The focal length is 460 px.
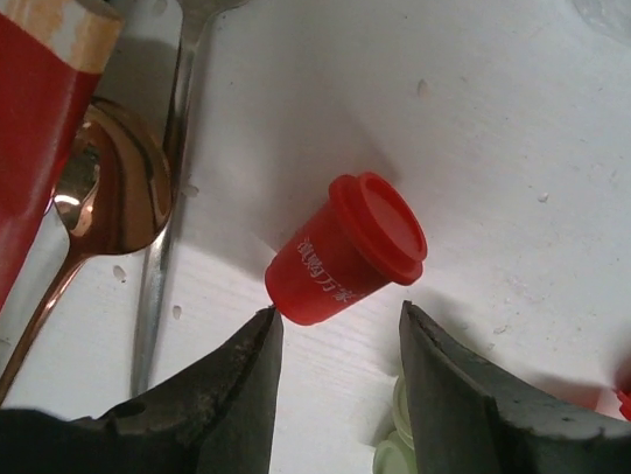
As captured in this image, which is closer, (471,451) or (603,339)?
(471,451)

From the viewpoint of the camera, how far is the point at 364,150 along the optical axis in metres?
0.138

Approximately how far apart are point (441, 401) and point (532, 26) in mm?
102

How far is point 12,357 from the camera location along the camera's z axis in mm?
162

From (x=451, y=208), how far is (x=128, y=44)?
0.106 m

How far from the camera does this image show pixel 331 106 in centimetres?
13.1

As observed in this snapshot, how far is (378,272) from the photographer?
114mm

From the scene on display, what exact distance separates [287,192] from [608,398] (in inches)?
6.65

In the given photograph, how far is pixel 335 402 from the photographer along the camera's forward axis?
0.187 meters

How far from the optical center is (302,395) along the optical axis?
18.4cm

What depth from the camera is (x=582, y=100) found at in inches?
5.29

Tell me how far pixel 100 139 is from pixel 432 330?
0.308 feet

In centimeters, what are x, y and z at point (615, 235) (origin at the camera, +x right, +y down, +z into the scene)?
(10.4, -0.1, 15.8)

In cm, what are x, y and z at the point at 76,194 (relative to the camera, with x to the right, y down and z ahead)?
(-6.3, -1.1, 11.9)

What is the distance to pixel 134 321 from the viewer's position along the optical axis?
0.526 ft

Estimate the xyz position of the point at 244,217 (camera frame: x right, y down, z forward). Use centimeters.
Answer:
(-2.3, -0.6, 14.5)

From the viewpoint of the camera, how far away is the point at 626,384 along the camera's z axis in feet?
0.632

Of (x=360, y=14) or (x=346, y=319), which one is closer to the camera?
(x=360, y=14)

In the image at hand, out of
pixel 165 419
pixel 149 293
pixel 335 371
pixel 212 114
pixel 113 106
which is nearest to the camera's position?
pixel 165 419

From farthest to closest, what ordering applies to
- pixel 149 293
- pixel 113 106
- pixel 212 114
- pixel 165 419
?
pixel 149 293
pixel 212 114
pixel 113 106
pixel 165 419

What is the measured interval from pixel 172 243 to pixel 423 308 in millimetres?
92

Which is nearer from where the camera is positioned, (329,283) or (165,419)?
(165,419)

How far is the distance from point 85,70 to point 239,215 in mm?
61
